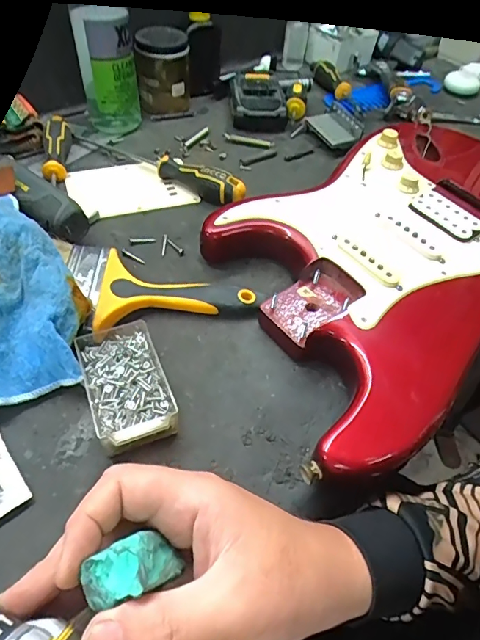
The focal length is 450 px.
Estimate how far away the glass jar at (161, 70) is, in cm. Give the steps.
Endpoints: (159, 26), (164, 115)
True size: about 12.5 cm
Size in pixels = sqrt((164 - 159)^2 + (115 - 26)^2) = 89 px
Depth = focal length * true size / size in pixels = 450 * 12.5 / 89 = 63.2 cm
